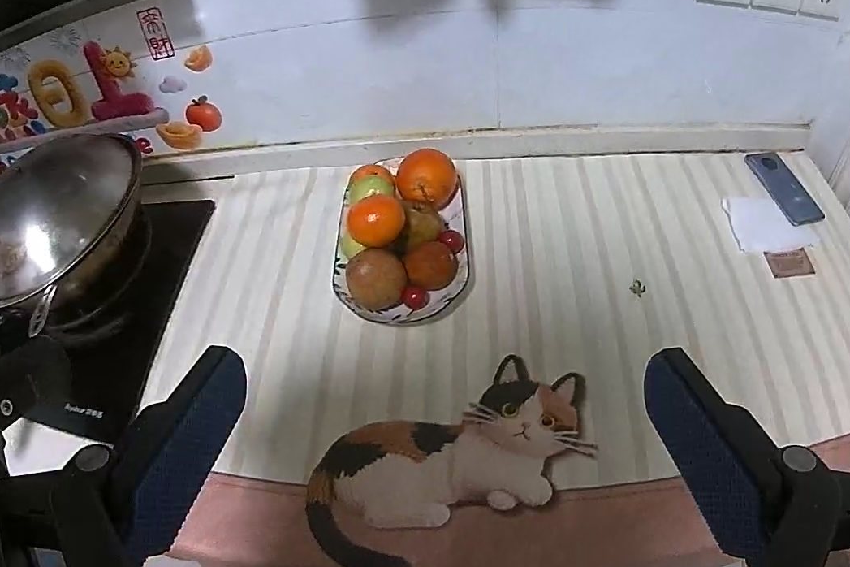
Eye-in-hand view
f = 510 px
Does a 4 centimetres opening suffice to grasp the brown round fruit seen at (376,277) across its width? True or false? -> False.
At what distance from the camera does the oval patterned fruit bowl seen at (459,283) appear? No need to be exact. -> 55 centimetres.
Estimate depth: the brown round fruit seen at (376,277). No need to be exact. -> 52 centimetres.
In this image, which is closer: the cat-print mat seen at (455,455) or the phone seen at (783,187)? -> The cat-print mat.
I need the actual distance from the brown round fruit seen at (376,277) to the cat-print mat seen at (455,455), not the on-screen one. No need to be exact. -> 20 centimetres.
